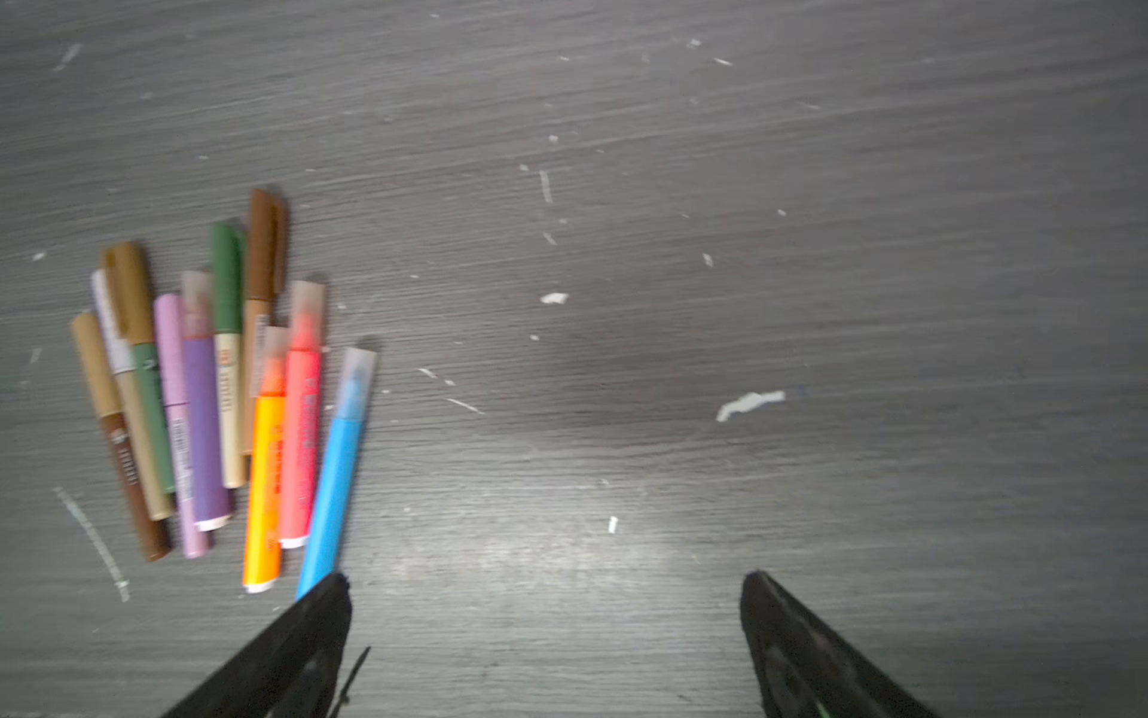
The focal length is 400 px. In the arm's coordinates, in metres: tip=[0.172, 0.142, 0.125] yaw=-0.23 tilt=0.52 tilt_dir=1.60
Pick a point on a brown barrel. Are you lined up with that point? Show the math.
Brown barrel: pixel (133, 490)
Where the gripper would land: (591, 477)
Error right in the picture ≈ -0.256 m
Error up in the picture ≈ -0.013 m
Picture right, in the arm's axes = (cos(yaw), sin(yaw)) = (cos(-0.23), sin(-0.23)) = (0.974, -0.228)
Picture up, in the arm's axes = (-sin(yaw), cos(yaw)) = (0.228, 0.974)
Move = error right * picture right + error up * picture up = -0.256 * (0.974, -0.228) + (-0.013) * (0.228, 0.974) = (-0.252, 0.046) m
Target = tip + move = (0.172, 0.142) + (-0.252, 0.046) = (-0.080, 0.188) m
Distance to move = sqrt((-0.252)^2 + 0.046^2) = 0.256 m
Lined up (within 0.02 m)? 0.256 >= 0.02, so no
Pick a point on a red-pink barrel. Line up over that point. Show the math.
Red-pink barrel: pixel (301, 447)
Where the gripper would land: (591, 477)
Error right in the picture ≈ -0.153 m
Error up in the picture ≈ 0.012 m
Picture right, in the arm's axes = (cos(yaw), sin(yaw)) = (cos(-0.23), sin(-0.23)) = (0.974, -0.228)
Picture up, in the arm's axes = (-sin(yaw), cos(yaw)) = (0.228, 0.974)
Move = error right * picture right + error up * picture up = -0.153 * (0.974, -0.228) + 0.012 * (0.228, 0.974) = (-0.146, 0.047) m
Target = tip + move = (0.172, 0.142) + (-0.146, 0.047) = (0.026, 0.189) m
Distance to move = sqrt((-0.146)^2 + 0.047^2) = 0.153 m
Lined up to begin with (within 0.02 m)? 0.153 >= 0.02, so no
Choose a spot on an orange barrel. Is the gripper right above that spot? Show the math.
Orange barrel: pixel (265, 498)
Where the gripper would land: (591, 477)
Error right in the picture ≈ -0.172 m
Error up in the picture ≈ -0.012 m
Picture right, in the arm's axes = (cos(yaw), sin(yaw)) = (cos(-0.23), sin(-0.23)) = (0.974, -0.228)
Picture up, in the arm's axes = (-sin(yaw), cos(yaw)) = (0.228, 0.974)
Move = error right * picture right + error up * picture up = -0.172 * (0.974, -0.228) + (-0.012) * (0.228, 0.974) = (-0.170, 0.028) m
Target = tip + move = (0.172, 0.142) + (-0.170, 0.028) = (0.002, 0.170) m
Distance to move = sqrt((-0.170)^2 + 0.028^2) = 0.172 m
Lined up (within 0.02 m)? 0.172 >= 0.02, so no
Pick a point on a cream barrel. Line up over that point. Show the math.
Cream barrel: pixel (232, 411)
Where the gripper would land: (591, 477)
Error right in the picture ≈ -0.196 m
Error up in the picture ≈ 0.030 m
Picture right, in the arm's axes = (cos(yaw), sin(yaw)) = (cos(-0.23), sin(-0.23)) = (0.974, -0.228)
Picture up, in the arm's axes = (-sin(yaw), cos(yaw)) = (0.228, 0.974)
Move = error right * picture right + error up * picture up = -0.196 * (0.974, -0.228) + 0.030 * (0.228, 0.974) = (-0.184, 0.074) m
Target = tip + move = (0.172, 0.142) + (-0.184, 0.074) = (-0.012, 0.216) m
Distance to move = sqrt((-0.184)^2 + 0.074^2) = 0.198 m
Lined up to begin with (within 0.02 m)? 0.198 >= 0.02, so no
